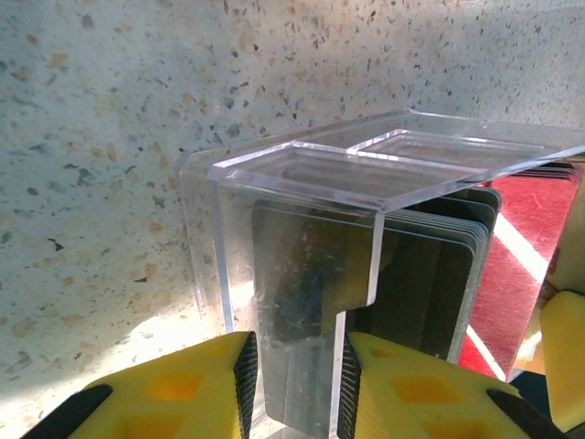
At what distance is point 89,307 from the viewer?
0.269 ft

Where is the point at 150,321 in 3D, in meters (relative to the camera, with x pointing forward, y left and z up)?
(0.094, 0.038, -0.027)

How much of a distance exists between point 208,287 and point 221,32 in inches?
2.64

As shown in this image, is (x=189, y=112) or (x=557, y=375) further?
(x=557, y=375)

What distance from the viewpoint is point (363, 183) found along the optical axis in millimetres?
80

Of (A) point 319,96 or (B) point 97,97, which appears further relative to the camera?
(A) point 319,96

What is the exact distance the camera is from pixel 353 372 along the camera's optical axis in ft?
0.25

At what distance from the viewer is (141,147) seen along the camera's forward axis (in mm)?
78

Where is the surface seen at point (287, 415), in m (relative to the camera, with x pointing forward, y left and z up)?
(0.107, 0.002, -0.060)

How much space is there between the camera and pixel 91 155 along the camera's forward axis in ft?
0.23

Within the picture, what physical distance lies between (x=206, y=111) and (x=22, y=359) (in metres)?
0.07

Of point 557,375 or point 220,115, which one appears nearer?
point 220,115

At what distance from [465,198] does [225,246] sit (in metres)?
0.06

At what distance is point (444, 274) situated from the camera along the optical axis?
3.08 inches

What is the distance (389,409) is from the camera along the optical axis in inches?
2.22

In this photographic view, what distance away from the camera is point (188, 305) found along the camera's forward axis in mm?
101

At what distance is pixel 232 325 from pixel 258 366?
0.01 m

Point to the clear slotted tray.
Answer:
[302, 170]
